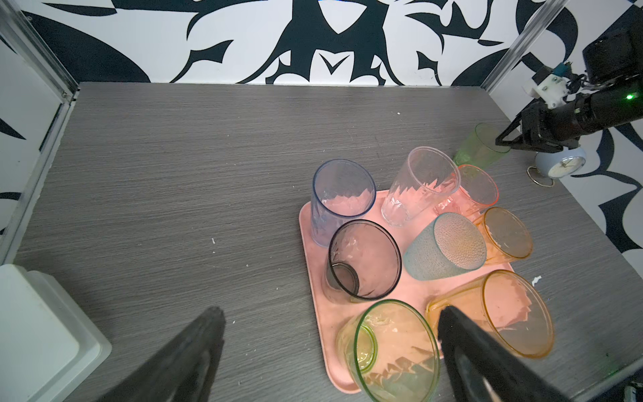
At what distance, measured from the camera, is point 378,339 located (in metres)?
0.318

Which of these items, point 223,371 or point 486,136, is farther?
point 486,136

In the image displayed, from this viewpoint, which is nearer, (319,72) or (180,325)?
(180,325)

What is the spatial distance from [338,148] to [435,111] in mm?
345

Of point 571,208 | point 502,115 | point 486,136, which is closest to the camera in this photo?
point 486,136

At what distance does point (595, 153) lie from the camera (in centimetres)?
58.5

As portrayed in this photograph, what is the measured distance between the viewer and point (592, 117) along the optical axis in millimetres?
348

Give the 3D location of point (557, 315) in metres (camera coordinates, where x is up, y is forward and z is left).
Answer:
(-0.211, 0.409, -0.416)

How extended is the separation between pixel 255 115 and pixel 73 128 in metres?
0.323

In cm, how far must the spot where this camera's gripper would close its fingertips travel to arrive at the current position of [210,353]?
4.6

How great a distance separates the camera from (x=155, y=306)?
1.002ft

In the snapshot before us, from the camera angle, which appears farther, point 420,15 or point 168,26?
point 420,15

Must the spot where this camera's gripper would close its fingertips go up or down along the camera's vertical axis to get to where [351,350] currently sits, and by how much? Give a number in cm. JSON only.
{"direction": "down", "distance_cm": 9.0}

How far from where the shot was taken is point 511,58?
28.70 inches

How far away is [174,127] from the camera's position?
17.92 inches

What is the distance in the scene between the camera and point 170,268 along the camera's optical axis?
33.1 centimetres

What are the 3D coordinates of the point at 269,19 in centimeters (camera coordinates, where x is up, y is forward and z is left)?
(36.0, 49.8, 13.5)

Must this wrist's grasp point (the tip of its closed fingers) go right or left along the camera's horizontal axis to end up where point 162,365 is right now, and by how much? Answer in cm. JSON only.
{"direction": "left", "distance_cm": 4.6}

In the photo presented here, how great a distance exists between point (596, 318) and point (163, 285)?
2.468 feet

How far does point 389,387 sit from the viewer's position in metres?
0.243

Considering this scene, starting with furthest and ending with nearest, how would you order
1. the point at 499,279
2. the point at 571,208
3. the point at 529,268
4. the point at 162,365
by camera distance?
the point at 571,208 > the point at 529,268 > the point at 499,279 > the point at 162,365

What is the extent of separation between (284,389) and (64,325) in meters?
0.253

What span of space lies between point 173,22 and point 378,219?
560mm

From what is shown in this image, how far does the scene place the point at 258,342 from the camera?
30.7 centimetres

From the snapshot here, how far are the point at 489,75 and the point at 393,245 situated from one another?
0.848 metres

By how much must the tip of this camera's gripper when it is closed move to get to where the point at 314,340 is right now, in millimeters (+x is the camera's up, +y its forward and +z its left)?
(-147, 226, 20)

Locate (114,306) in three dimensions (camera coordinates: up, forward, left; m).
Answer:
(-0.141, 0.297, 0.286)
